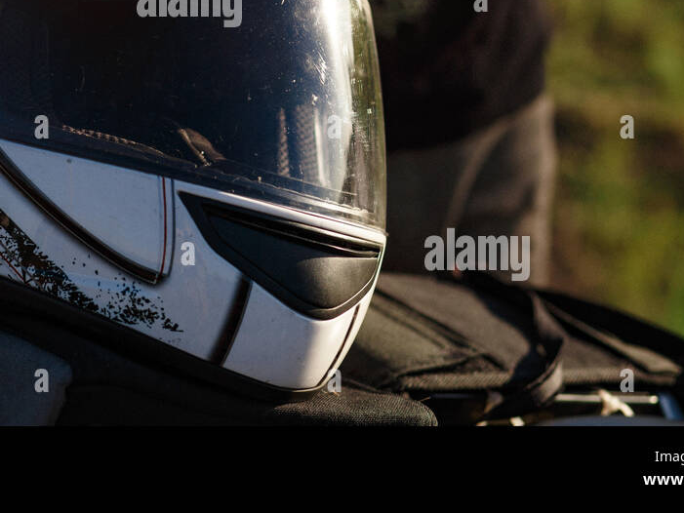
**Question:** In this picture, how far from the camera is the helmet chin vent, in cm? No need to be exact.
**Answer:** 76 centimetres

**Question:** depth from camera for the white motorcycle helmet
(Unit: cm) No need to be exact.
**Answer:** 76 centimetres

